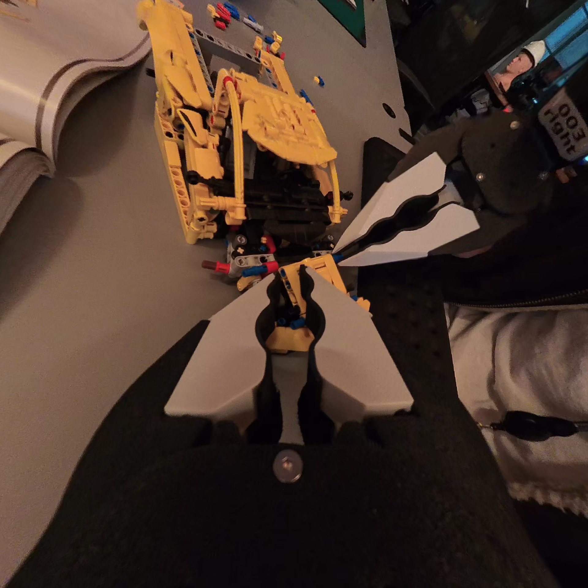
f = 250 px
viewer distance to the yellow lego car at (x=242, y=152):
0.134 meters
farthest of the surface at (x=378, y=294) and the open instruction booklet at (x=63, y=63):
the surface at (x=378, y=294)
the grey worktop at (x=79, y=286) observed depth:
0.125 meters
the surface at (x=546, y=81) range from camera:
3.258 meters
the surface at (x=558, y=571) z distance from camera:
0.164 meters
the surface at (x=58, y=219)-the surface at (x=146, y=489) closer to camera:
the surface at (x=146, y=489)
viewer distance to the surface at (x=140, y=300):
0.137 meters
